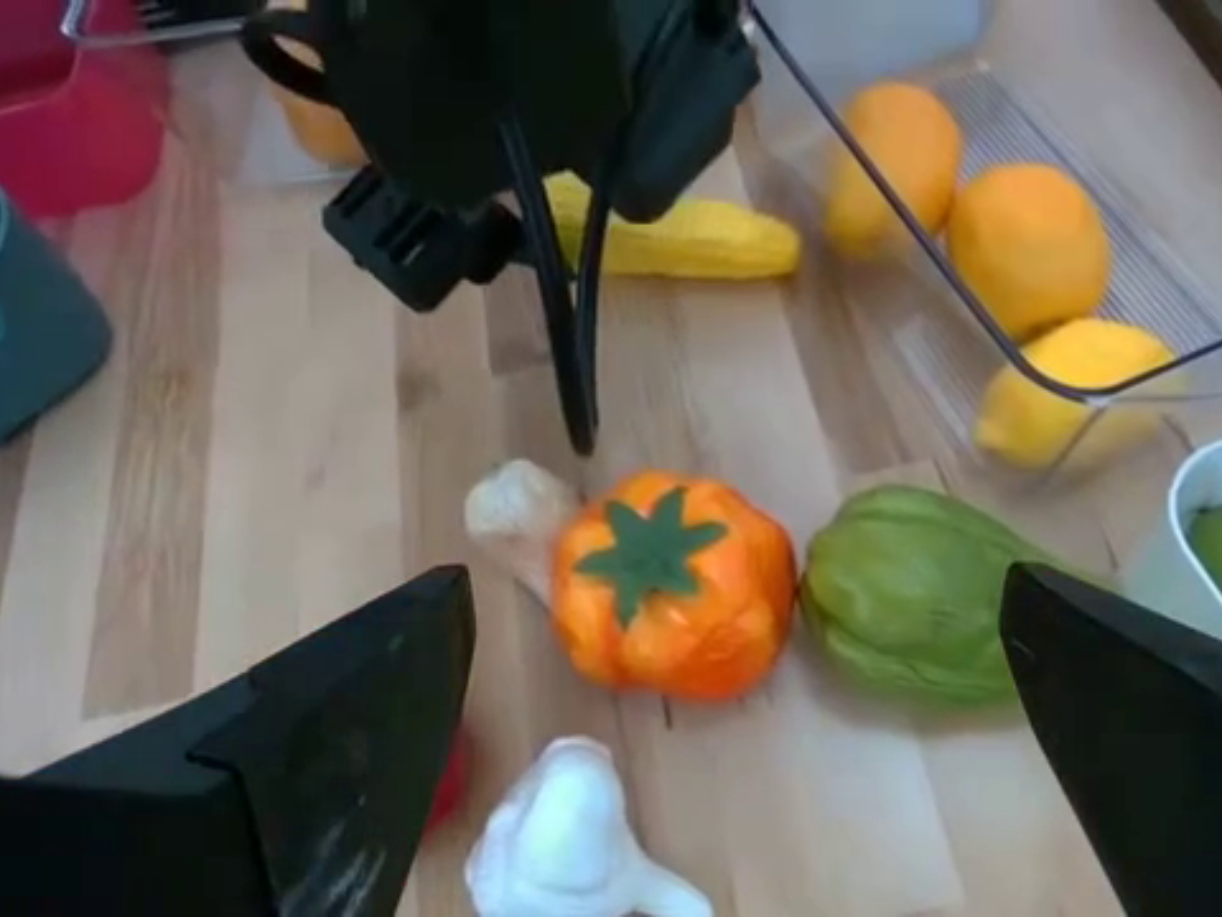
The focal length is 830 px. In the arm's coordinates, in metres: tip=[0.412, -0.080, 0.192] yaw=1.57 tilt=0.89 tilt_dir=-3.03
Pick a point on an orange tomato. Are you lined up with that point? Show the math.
Orange tomato: at (673, 602)
Going straight down, the gripper lands at: (767, 811)
Error right in the picture: about -0.024 m
Error up in the picture: about 0.050 m
Picture right, in the arm's axes = (cos(yaw), sin(yaw)) = (cos(1.57), sin(1.57)) = (0.001, 1.000)
Picture up, in the arm's axes = (-sin(yaw), cos(yaw)) = (-1.000, 0.001)
Move = error right * picture right + error up * picture up = -0.024 * (0.001, 1.000) + 0.050 * (-1.000, 0.001) = (-0.050, -0.024) m
New position = tip + move = (0.412, -0.080) + (-0.050, -0.024) = (0.362, -0.104) m
Distance to move = sqrt((-0.050)^2 + (-0.024)^2) = 0.055 m
Lined up (within 0.02 m)? 0.055 >= 0.02, so no
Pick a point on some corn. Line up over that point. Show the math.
Corn: at (691, 245)
Going straight down, the gripper lands at: (767, 811)
Error right in the picture: about -0.019 m
Error up in the picture: about 0.218 m
Picture right, in the arm's axes = (cos(yaw), sin(yaw)) = (cos(1.57), sin(1.57)) = (0.001, 1.000)
Picture up, in the arm's axes = (-sin(yaw), cos(yaw)) = (-1.000, 0.001)
Move = error right * picture right + error up * picture up = -0.019 * (0.001, 1.000) + 0.218 * (-1.000, 0.001) = (-0.218, -0.019) m
New position = tip + move = (0.412, -0.080) + (-0.218, -0.019) = (0.194, -0.099) m
Distance to move = sqrt((-0.218)^2 + (-0.019)^2) = 0.219 m
Lined up before the move (within 0.02 m)? 0.219 >= 0.02, so no
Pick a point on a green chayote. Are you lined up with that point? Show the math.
Green chayote: at (933, 592)
Going straight down, the gripper lands at: (767, 811)
Error right in the picture: about 0.052 m
Error up in the picture: about 0.051 m
Picture right, in the arm's axes = (cos(yaw), sin(yaw)) = (cos(1.57), sin(1.57)) = (0.001, 1.000)
Picture up, in the arm's axes = (-sin(yaw), cos(yaw)) = (-1.000, 0.001)
Move = error right * picture right + error up * picture up = 0.052 * (0.001, 1.000) + 0.051 * (-1.000, 0.001) = (-0.051, 0.052) m
New position = tip + move = (0.412, -0.080) + (-0.051, 0.052) = (0.361, -0.028) m
Distance to move = sqrt((-0.051)^2 + 0.052^2) = 0.073 m
Lined up (within 0.02 m)? 0.073 >= 0.02, so no
